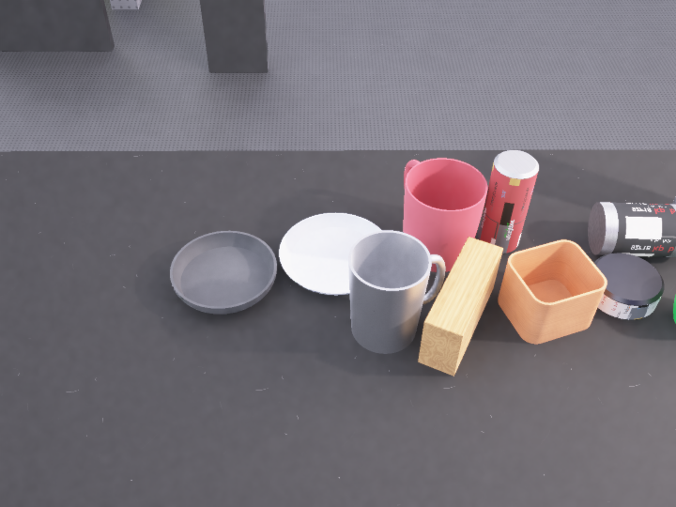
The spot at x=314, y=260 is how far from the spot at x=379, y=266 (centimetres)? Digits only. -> 11.8
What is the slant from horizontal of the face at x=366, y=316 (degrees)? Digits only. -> 87
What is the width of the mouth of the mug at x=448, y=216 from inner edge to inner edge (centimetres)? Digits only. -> 9.4
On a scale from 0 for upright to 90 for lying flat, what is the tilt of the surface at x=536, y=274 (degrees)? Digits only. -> 0
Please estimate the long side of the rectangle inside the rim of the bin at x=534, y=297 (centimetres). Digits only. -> 8.8
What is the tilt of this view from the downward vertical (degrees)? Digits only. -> 44
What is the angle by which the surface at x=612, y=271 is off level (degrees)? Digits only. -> 0
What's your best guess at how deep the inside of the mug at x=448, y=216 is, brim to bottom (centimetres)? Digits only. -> 10.8
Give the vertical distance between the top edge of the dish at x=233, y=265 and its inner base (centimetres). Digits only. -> 1.9
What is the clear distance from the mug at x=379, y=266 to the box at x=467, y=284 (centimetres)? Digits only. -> 0.5
